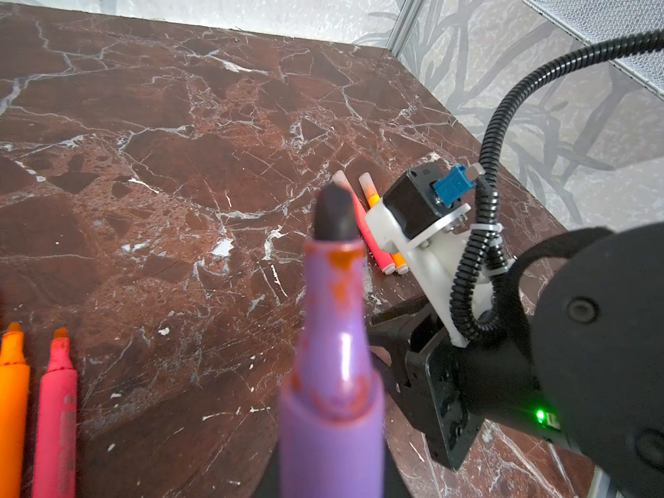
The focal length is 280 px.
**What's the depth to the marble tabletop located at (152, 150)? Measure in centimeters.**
27.7

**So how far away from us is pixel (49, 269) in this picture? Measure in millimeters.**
195

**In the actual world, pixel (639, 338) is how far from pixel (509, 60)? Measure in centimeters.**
68.9

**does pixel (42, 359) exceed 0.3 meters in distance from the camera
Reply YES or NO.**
NO.

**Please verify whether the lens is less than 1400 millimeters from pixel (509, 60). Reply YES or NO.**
YES.

